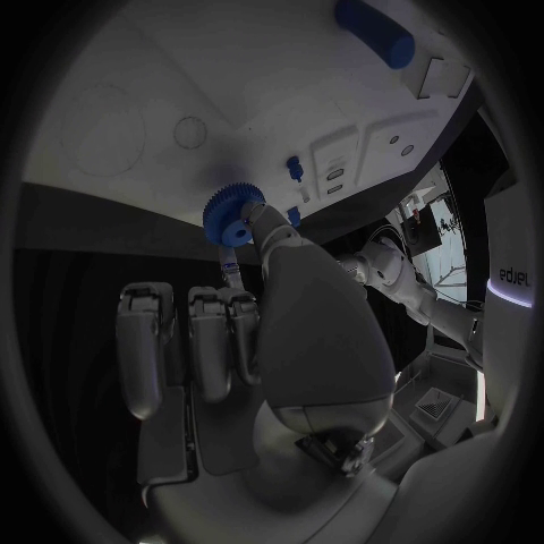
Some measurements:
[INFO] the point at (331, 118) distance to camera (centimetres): 9.8
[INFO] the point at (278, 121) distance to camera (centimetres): 9.4
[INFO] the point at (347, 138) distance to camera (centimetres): 11.7
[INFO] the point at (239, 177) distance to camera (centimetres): 14.0
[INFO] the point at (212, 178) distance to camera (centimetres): 12.7
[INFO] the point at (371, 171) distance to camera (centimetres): 17.9
